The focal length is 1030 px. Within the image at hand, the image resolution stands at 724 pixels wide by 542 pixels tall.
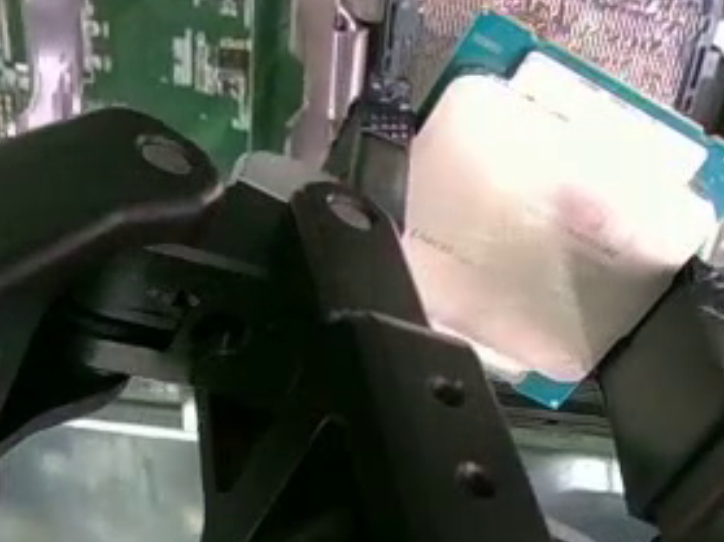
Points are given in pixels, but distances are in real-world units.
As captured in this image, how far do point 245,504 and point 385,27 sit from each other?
11.1 cm

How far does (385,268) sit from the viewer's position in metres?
0.104

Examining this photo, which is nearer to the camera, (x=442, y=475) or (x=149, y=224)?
(x=442, y=475)

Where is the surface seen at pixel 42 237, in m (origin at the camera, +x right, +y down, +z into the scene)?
(-0.026, -0.003, 0.088)

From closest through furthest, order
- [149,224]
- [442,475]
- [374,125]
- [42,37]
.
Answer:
[442,475] → [149,224] → [374,125] → [42,37]

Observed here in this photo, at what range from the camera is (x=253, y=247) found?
108 millimetres

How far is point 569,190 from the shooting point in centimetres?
13.9

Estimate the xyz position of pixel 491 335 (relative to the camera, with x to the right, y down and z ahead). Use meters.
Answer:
(0.020, 0.010, 0.155)

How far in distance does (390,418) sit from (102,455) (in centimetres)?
17.0

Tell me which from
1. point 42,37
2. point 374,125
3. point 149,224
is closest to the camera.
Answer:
point 149,224

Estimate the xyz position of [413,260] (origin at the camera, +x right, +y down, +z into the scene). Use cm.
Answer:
(0.8, -0.1, 14.9)

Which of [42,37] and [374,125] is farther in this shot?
[42,37]

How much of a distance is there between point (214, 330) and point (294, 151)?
9.9 centimetres

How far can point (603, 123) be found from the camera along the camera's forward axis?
137 mm

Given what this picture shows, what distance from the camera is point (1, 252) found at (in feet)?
0.275

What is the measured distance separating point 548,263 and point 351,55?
0.062 metres

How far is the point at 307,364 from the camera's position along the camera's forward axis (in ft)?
0.313

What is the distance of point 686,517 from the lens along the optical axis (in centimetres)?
11.9

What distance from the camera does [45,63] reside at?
0.198 m

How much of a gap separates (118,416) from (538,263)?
0.132m

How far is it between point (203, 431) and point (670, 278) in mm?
72

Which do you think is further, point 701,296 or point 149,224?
point 701,296

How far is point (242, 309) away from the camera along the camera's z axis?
4.18 inches
